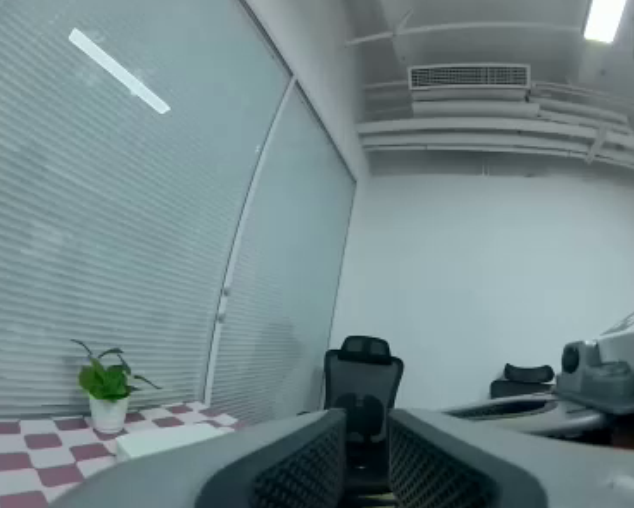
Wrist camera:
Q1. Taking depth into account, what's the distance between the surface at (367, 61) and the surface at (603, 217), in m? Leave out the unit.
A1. 2.67

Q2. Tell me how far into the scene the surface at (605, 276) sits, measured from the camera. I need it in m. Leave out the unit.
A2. 1.36

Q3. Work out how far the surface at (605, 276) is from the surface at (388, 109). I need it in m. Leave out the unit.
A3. 2.52

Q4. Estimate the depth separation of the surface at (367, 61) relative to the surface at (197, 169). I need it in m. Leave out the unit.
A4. 1.26

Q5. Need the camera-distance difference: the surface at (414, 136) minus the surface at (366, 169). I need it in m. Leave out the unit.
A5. -0.41

